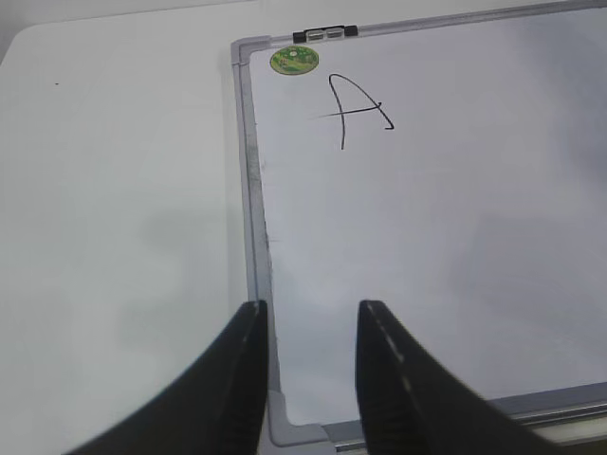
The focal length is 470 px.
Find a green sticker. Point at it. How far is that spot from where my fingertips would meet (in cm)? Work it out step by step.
Where the fingertips would meet: pixel (314, 349), depth: about 12.0 cm
Green sticker: pixel (294, 61), depth: about 54.3 cm
Forward = object depth - fingertip depth = 54.3 - 12.0 = 42.3 cm
Right of the fingertips: about -1.3 cm
Down from the fingertips: about -21.0 cm
Total distance = sqrt(forward^2 + right^2 + down^2) = sqrt(42.3^2 + (-1.3)^2 + (-21.0)^2) = 47.2 cm
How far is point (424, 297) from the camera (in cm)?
34.8
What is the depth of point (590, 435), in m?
0.288
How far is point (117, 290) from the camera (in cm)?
36.5
